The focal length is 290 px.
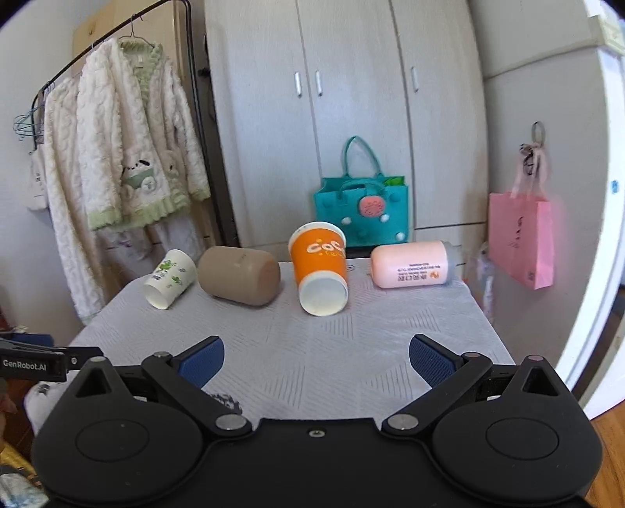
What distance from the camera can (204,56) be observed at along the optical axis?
3.283ft

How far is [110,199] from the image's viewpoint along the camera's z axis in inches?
24.01

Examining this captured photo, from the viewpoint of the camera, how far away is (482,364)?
0.078m

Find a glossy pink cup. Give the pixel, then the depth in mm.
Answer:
(410, 263), 370 mm

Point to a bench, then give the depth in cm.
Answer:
[312,351], 30.2 cm

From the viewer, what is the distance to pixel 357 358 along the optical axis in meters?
0.287

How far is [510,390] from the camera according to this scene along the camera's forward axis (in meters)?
0.060

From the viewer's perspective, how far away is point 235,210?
1.082m

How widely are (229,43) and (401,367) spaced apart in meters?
1.142

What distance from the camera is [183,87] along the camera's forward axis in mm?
896

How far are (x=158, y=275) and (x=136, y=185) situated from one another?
1.609 ft

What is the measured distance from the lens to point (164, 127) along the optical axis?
79.2 centimetres

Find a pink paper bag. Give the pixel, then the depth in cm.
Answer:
(522, 238), 73.4 cm

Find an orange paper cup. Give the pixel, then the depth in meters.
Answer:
[322,268], 0.349 meters

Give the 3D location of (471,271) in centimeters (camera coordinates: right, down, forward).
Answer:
(67.9, -0.4, 113.7)

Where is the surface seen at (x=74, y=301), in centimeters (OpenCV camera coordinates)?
(-86.4, 10.4, 77.6)

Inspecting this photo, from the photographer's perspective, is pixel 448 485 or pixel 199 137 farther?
pixel 199 137

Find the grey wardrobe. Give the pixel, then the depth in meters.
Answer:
(312, 117), 0.932 meters

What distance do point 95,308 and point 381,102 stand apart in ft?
4.154

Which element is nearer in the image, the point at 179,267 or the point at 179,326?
the point at 179,326

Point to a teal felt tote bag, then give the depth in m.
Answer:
[363,213], 0.858 m

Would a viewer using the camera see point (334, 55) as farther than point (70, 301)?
No

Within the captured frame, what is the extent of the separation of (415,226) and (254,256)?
2.949 feet
